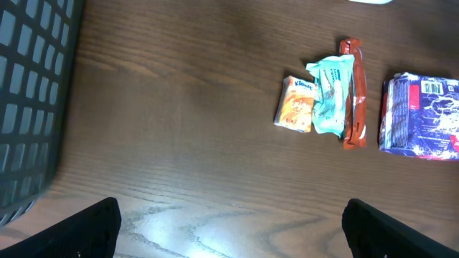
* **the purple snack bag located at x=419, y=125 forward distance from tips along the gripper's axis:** 234 millimeters.
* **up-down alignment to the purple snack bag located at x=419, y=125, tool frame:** 70 millimeters down.
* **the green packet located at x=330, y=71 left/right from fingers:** 144 millimeters to the right.
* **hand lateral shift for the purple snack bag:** 275 millimeters to the right.
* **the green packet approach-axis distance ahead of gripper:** 268 millimeters.
